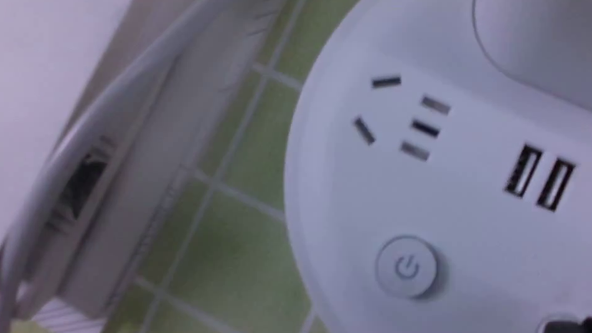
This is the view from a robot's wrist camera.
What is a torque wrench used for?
It is used to tighten bolts or nuts to a set amount of torque.
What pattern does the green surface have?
A grid of pale lines
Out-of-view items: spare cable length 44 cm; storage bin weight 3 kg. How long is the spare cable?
The spare cable is 44 cm long.
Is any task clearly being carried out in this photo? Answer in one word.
No
How far should the jaws open to grab the power-symbol button at x=407, y=267?
about 1.7 centimetres
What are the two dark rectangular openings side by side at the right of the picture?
USB ports
